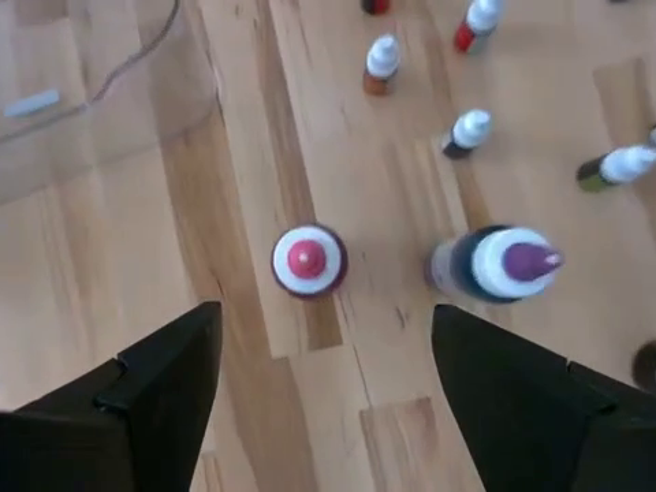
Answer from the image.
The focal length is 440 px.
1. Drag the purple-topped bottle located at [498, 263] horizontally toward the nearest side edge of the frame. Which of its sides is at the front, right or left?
Right.
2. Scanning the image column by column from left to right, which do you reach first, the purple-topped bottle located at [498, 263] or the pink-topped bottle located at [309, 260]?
The pink-topped bottle.
